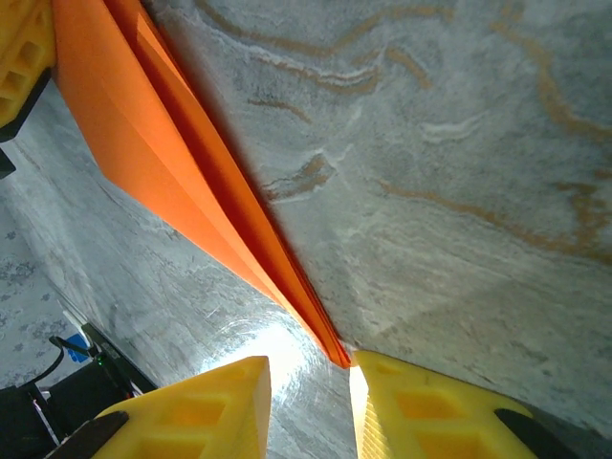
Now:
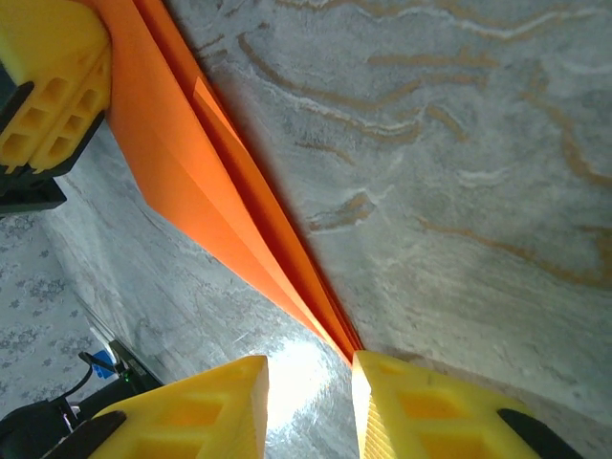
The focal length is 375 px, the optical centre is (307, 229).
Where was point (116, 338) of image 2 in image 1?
[89, 322]
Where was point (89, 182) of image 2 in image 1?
[46, 156]
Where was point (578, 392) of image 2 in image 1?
[547, 369]
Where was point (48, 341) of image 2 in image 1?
[18, 326]
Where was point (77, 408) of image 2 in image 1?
[48, 393]
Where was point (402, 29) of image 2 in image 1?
out of view
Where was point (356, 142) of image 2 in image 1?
[311, 96]
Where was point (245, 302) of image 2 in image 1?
[207, 281]
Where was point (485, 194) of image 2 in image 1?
[451, 150]
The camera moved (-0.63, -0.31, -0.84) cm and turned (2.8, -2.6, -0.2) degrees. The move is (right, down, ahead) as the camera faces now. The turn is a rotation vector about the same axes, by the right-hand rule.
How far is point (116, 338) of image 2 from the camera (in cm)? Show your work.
In image 1: (89, 322)
Lens distortion: small
With the camera's turn undone = (89, 322) rotated by (-2.8, 2.6, 0.2) degrees = (108, 338)
Shift in x = 108 - 116 = -8 px, too small to triangulate
Depth by eye ≈ 48.4 cm
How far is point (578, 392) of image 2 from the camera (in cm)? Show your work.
In image 1: (547, 369)
Lens distortion: small
With the camera's turn undone = (547, 369) rotated by (-2.8, 2.6, 0.2) degrees = (576, 396)
Shift in y = 396 - 392 = 4 px, too small to triangulate
Depth by eye ≈ 6.5 cm
